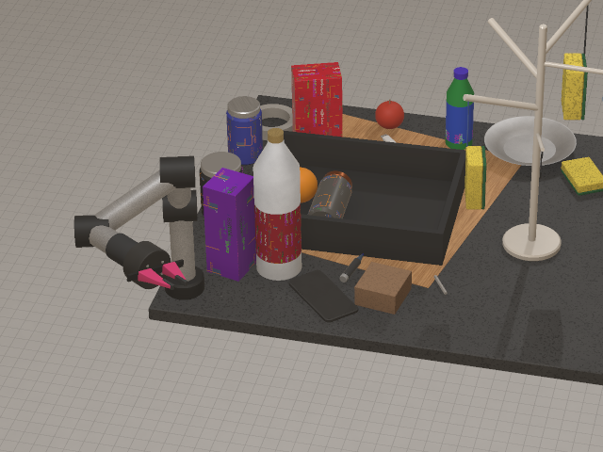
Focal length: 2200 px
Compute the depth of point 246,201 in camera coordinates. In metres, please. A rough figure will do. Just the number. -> 4.2
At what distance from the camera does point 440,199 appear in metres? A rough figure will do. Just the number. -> 4.4
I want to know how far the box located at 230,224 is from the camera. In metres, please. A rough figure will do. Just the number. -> 4.2
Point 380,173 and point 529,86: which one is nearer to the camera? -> point 380,173
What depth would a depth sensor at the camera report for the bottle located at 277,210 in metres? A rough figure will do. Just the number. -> 4.1
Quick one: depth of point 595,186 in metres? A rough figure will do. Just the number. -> 4.5
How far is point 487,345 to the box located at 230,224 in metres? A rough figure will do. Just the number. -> 0.5
